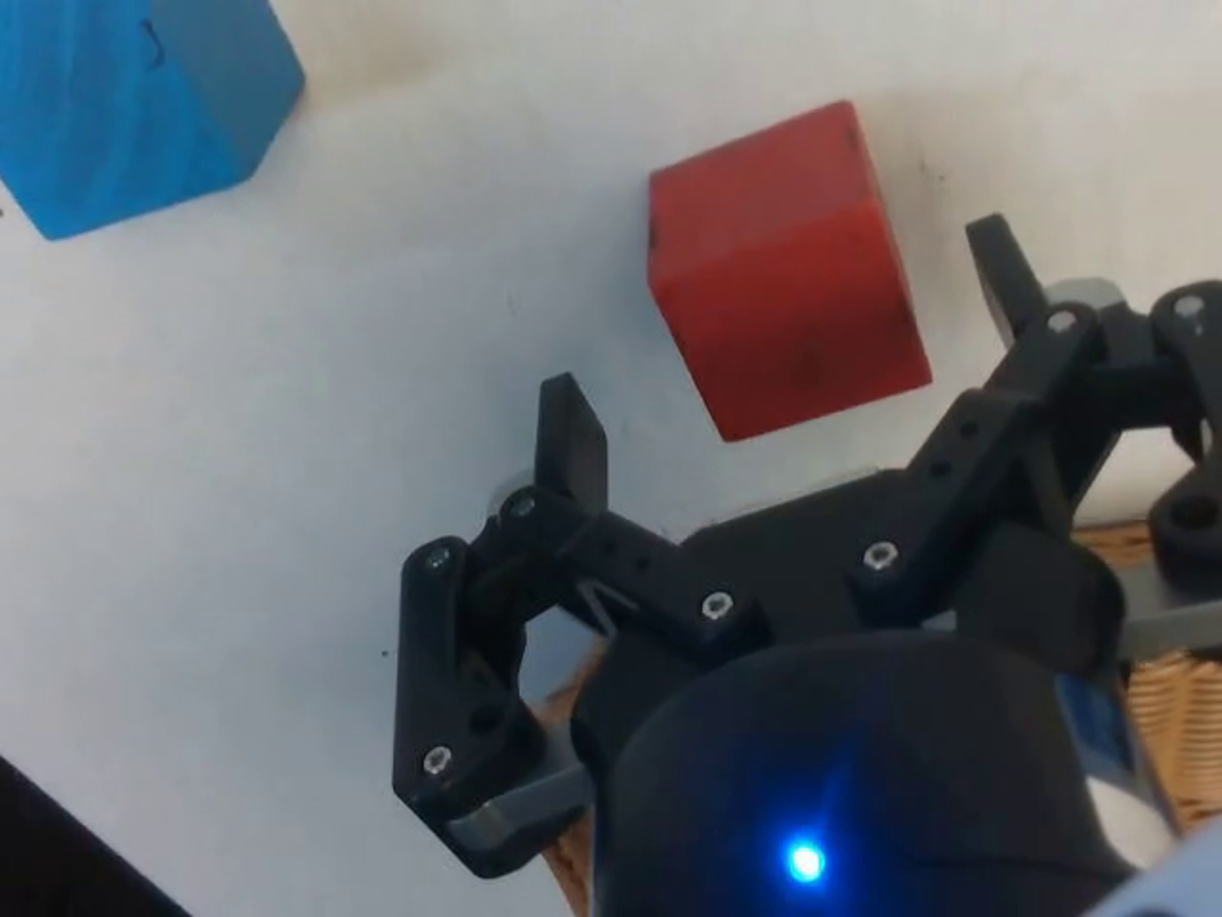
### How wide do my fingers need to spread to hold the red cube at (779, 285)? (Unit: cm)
4.7 centimeters.

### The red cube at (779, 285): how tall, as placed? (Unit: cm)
5.5 centimeters.

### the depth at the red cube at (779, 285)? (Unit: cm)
23.5 centimeters.

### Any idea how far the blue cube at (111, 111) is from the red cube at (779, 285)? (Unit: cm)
13.3 centimeters.

